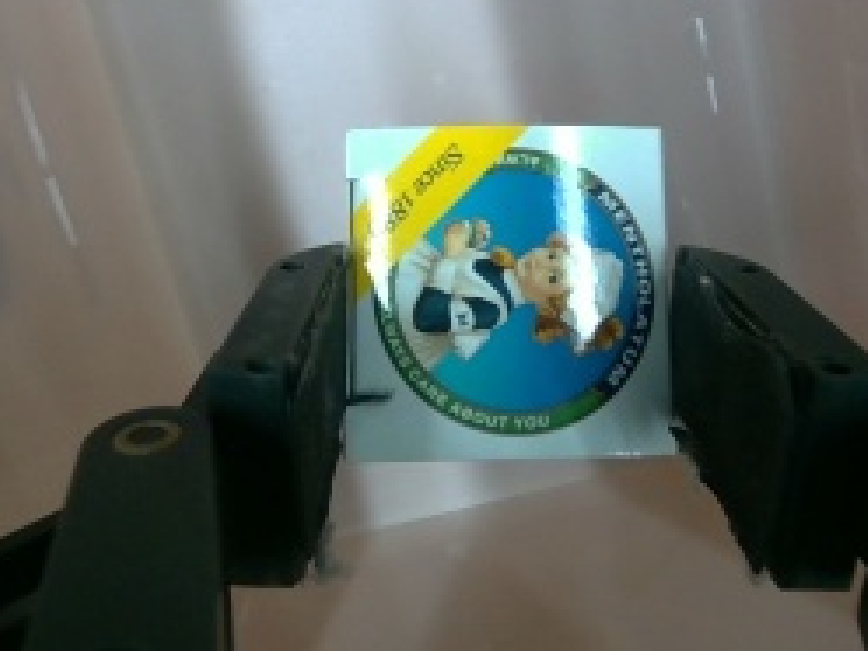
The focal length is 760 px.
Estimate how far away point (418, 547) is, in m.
0.193
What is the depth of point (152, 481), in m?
0.062
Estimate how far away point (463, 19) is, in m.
0.167
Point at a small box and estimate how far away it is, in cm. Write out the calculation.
Location: (509, 215)
Edges: (504, 126), (511, 455)
Span in the image = √((511 - 504)² + (455 - 126)²) = 329 px
Real span ≈ 4.3 cm
Depth = focal length · real span / span in the image = 760 · 4.3 / 329 = 9.9 cm
